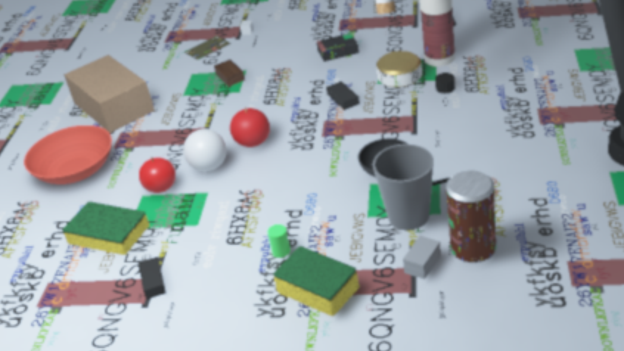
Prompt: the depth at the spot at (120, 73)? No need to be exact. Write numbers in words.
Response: One hundred sixty-seven centimetres.

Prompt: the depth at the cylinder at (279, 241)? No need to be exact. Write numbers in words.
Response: One hundred twenty-eight centimetres.

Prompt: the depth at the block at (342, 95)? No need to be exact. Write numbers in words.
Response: One hundred fifty-nine centimetres.

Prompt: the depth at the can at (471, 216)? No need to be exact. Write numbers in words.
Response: One hundred eighteen centimetres.

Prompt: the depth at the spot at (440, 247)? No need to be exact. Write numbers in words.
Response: One hundred twenty-five centimetres.

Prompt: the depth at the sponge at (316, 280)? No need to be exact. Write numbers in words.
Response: One hundred twenty centimetres.

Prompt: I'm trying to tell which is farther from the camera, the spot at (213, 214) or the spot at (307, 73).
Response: The spot at (307, 73).

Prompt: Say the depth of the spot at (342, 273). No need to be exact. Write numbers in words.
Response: One hundred twenty centimetres.

